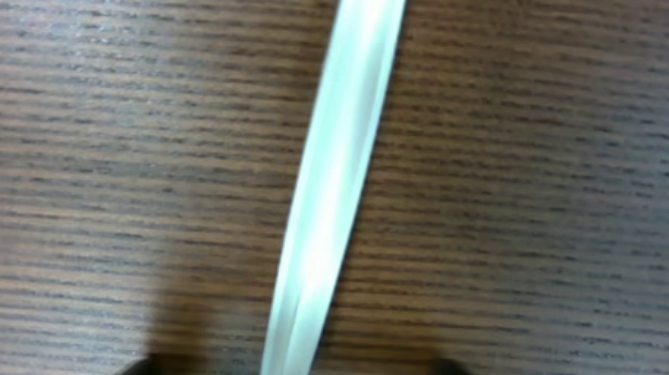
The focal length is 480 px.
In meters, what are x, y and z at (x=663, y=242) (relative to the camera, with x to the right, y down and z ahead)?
(0.062, 0.011, 0.094)

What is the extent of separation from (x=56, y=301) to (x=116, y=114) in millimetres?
40

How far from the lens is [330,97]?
0.270ft

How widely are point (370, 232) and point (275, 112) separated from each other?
28 mm

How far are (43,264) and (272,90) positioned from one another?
56 millimetres

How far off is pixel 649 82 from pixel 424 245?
0.155 ft

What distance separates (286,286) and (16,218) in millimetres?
52

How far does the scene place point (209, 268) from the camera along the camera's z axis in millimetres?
89

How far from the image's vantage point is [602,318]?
9.7 centimetres

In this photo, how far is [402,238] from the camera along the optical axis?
0.296ft

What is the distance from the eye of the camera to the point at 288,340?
0.092 metres

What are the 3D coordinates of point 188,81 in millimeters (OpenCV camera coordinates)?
(-25, -18, 81)

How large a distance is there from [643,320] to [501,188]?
4.2cm

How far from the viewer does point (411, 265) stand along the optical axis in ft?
0.300

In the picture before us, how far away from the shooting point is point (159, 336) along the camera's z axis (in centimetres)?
9.2

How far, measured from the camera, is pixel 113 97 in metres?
0.081

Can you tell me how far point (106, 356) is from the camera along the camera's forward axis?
93mm

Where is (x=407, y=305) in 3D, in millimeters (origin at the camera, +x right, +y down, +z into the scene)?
(14, 23, 94)
